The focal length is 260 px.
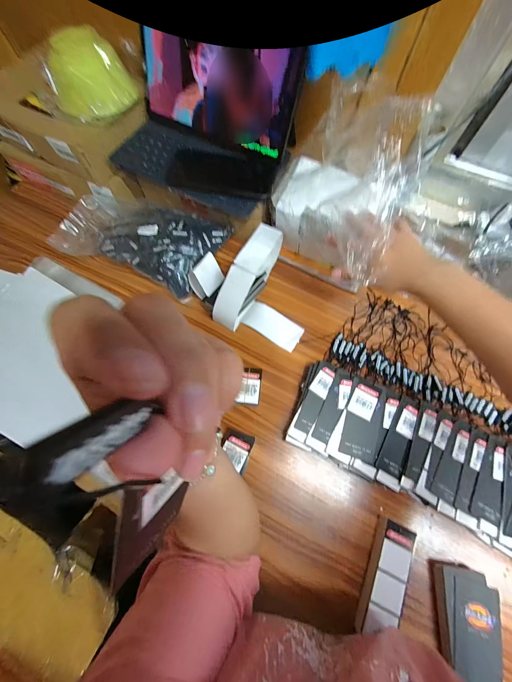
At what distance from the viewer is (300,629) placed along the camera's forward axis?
0.25 m

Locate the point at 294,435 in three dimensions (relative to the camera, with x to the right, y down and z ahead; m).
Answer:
(0.055, 0.133, 0.367)

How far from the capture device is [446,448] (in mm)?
361

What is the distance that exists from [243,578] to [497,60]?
25.67 inches

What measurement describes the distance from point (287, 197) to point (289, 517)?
0.46 metres

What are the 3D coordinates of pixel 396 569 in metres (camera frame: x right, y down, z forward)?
(0.167, 0.271, 0.310)

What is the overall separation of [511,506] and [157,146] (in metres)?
0.76

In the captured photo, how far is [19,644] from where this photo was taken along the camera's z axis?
0.29m

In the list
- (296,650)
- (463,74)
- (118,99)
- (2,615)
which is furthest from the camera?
(118,99)

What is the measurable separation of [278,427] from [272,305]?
0.679 feet

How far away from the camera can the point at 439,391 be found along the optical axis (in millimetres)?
407

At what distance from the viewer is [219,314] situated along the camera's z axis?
426mm

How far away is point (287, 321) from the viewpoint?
456 mm

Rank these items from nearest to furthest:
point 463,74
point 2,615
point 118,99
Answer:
point 2,615 < point 463,74 < point 118,99

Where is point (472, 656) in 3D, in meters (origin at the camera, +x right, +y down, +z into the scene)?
(0.237, 0.344, 0.286)

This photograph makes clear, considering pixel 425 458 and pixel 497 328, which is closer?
pixel 497 328

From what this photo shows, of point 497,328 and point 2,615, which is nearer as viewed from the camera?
point 497,328

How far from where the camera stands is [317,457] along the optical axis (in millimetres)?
376

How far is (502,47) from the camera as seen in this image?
312 millimetres

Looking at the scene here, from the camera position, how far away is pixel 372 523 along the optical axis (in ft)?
1.13

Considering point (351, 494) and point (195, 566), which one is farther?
point (351, 494)

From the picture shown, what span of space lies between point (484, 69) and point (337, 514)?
0.60 m

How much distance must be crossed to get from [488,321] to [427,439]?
0.20 meters
